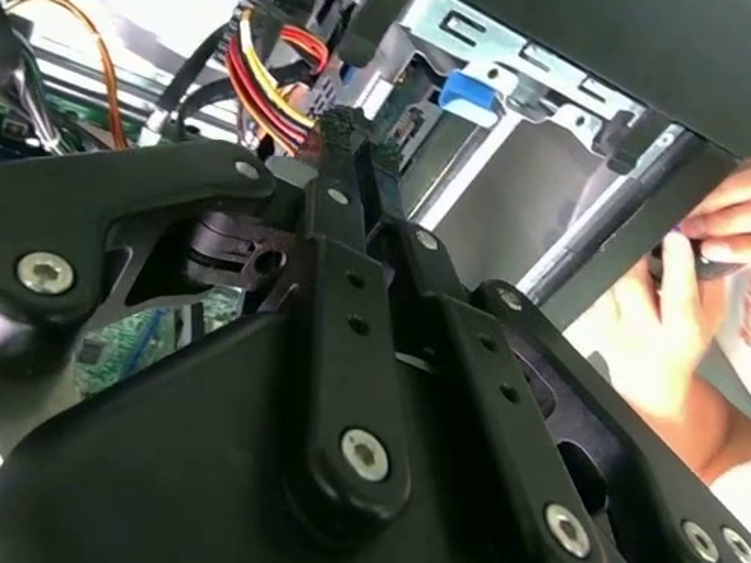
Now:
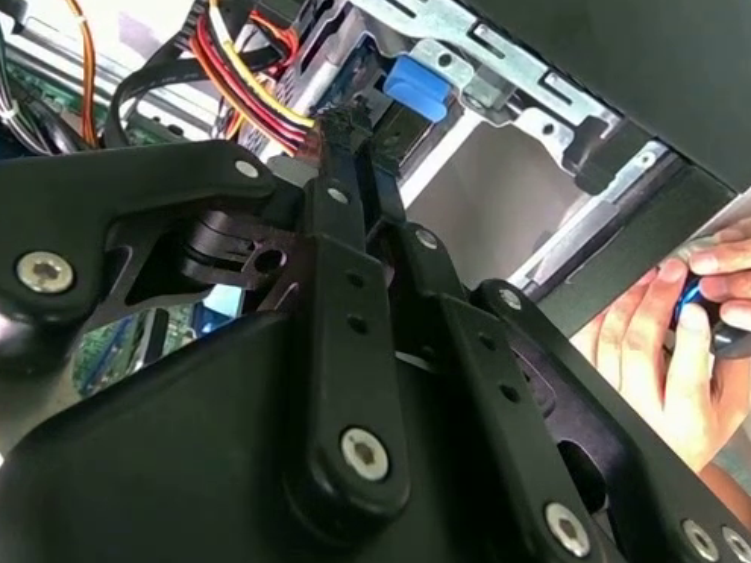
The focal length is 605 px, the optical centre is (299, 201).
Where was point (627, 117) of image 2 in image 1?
[651, 107]
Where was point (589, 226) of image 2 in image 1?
[618, 200]
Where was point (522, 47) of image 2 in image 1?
[565, 61]
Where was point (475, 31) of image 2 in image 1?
[525, 51]
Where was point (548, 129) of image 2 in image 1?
[580, 121]
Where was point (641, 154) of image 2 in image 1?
[662, 136]
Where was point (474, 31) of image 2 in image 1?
[524, 51]
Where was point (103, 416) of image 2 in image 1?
on the gripper
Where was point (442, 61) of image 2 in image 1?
[490, 74]
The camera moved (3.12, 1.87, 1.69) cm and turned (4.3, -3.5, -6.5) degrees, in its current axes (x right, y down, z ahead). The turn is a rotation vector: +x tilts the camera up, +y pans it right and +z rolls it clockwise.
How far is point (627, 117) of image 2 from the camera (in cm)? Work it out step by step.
Match in image 1: (651, 107)
Lens distortion: small
Without the rotation = (651, 107) rotated by (-4.3, 3.5, 6.5) degrees = (706, 194)
Disparity in x = 706 − 627 = 79 px
Pixels from centre = 706 − 299 = 407 px
Depth = (focal length × move right − pixels from centre × move ahead) ÷ disparity = (605 × 3.12 − 407 × 1.69) ÷ 79 = (1887.6 − 687.83) ÷ 79 = 1199.77 ÷ 79 = 15.2 cm
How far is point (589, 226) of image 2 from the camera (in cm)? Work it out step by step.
Match in image 1: (618, 200)
Lens distortion: small
Without the rotation = (618, 200) rotated by (-4.3, 3.5, 6.5) degrees = (664, 286)
Disparity in x = 664 − 589 = 75 px
Pixels from centre = 664 − 299 = 365 px
Depth = (focal length × move right − pixels from centre × move ahead) ÷ disparity = (605 × 3.12 − 365 × 1.69) ÷ 75 = (1887.6 − 616.85) ÷ 75 = 1270.75 ÷ 75 = 16.9 cm
